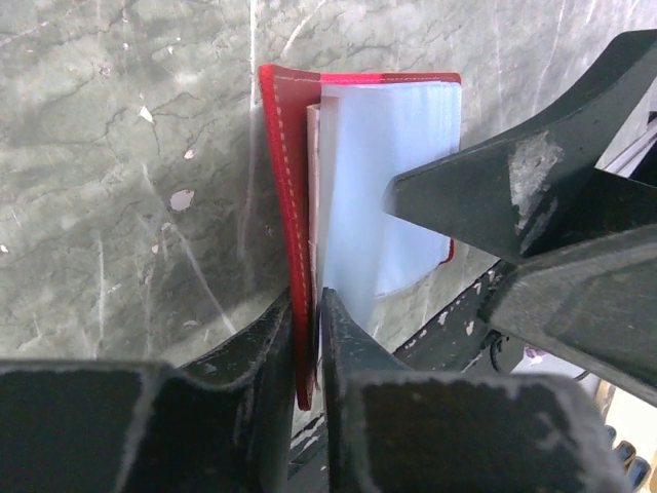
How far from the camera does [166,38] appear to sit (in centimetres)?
12.1

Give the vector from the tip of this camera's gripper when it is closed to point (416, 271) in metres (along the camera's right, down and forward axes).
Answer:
(0.045, -0.007, 0.060)

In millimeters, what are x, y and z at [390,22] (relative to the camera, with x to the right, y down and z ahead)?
(28, -99, 174)

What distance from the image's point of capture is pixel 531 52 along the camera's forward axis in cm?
25.3

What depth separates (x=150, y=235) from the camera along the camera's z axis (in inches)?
5.22

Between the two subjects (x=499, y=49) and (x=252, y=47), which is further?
(x=499, y=49)

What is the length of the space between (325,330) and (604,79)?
0.14 m

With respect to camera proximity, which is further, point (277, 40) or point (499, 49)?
point (499, 49)

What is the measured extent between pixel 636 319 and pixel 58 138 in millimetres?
149

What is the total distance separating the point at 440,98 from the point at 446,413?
179 mm

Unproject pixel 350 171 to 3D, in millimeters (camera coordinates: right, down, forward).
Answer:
(8, -27, 138)

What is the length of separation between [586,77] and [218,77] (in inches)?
5.61

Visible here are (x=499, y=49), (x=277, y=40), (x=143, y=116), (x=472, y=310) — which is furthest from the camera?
(x=472, y=310)

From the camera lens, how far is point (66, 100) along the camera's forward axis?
10.9 centimetres

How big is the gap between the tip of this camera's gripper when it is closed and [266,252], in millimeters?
34

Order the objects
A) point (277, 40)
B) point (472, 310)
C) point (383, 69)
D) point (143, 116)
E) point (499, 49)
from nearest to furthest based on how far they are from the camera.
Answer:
point (143, 116) < point (277, 40) < point (383, 69) < point (499, 49) < point (472, 310)

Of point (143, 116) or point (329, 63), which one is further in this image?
point (329, 63)

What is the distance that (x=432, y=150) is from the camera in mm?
183

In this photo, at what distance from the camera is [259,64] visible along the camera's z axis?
0.14m

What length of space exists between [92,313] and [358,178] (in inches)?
3.87

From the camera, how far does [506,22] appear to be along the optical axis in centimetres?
22.9

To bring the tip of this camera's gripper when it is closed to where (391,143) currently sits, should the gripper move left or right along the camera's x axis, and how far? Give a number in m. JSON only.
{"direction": "right", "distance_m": 0.023}

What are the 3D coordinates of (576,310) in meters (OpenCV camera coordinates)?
(0.050, 0.012, 0.081)

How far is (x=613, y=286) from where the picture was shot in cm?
7.9

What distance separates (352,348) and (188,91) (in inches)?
3.81

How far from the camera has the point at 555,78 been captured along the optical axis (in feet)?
0.93

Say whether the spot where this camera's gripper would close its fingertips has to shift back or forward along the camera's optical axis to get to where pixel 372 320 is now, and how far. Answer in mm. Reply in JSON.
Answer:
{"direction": "forward", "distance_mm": 70}
